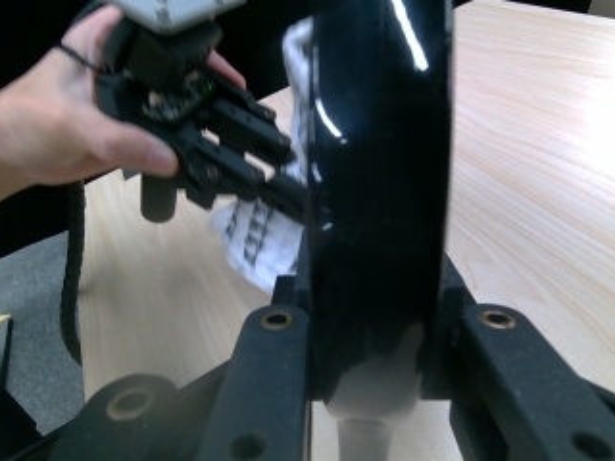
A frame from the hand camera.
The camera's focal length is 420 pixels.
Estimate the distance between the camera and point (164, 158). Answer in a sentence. Its depth is about 207 millimetres.
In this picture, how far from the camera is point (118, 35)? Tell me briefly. Close to 192 millimetres.
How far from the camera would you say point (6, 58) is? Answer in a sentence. Its depth is about 791 millimetres.
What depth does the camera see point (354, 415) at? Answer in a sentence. That's 81 millimetres.
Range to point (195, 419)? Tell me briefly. Somewhere near 65 millimetres.
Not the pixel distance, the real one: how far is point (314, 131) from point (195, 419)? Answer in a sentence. They're about 47 millimetres apart.
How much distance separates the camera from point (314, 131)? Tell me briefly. 61 millimetres, roughly.
